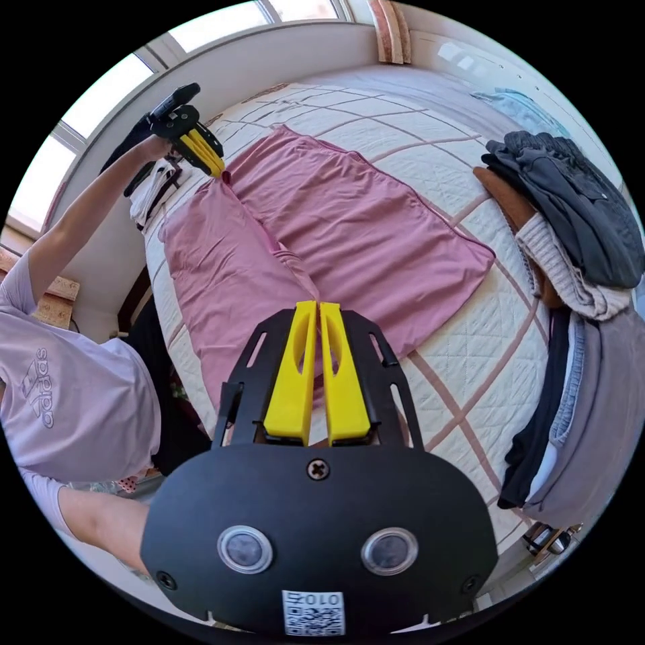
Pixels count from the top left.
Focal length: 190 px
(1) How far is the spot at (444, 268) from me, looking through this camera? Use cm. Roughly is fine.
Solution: 22 cm
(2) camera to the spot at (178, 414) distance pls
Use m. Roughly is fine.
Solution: 0.44 m
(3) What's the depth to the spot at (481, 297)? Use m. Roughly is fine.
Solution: 0.21 m
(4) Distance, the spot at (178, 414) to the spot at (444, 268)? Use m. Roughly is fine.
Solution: 0.74 m
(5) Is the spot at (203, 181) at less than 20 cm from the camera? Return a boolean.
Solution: False
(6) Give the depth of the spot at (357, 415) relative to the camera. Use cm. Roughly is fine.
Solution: 7 cm
